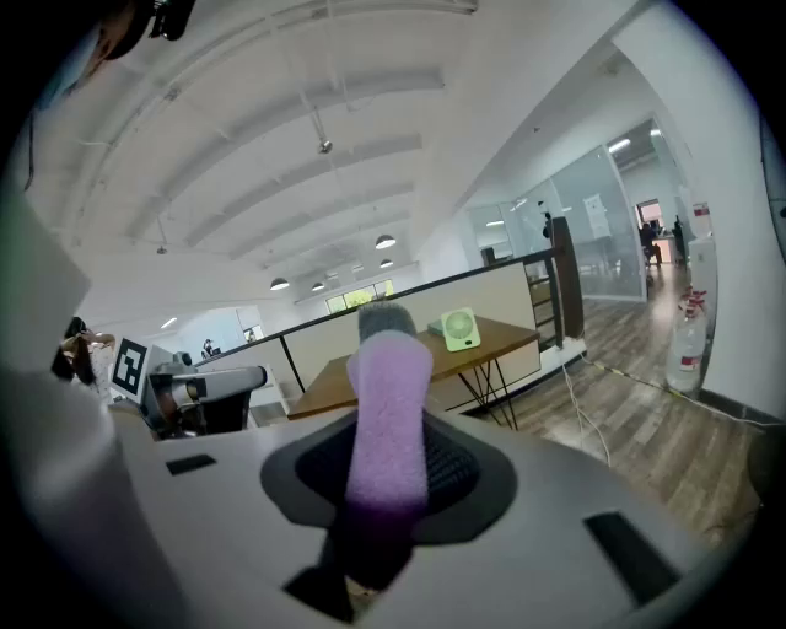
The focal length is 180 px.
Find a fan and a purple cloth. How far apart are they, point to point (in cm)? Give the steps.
Fan: pixel (458, 328), depth ~ 72.8 cm
Purple cloth: pixel (387, 417), depth ~ 7.3 cm
Offset across the image ~ 26.0 cm
Depth offset = 72.8 - 7.3 = 65.5 cm
Straight-line distance = sqrt(offset across the image**2 + depth offset**2) = sqrt(26.0**2 + 65.5**2) = 70.5 cm
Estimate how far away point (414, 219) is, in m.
5.402
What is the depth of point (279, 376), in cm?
116.9
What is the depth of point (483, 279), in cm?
118.5
